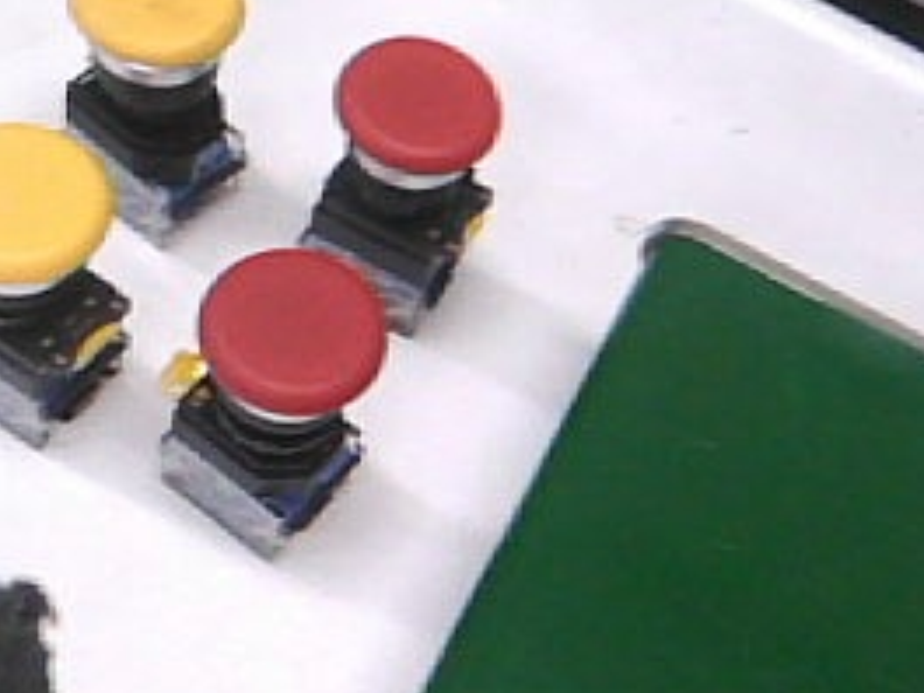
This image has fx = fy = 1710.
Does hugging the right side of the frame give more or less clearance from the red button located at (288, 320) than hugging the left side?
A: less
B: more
B
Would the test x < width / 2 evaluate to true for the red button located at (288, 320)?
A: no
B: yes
B
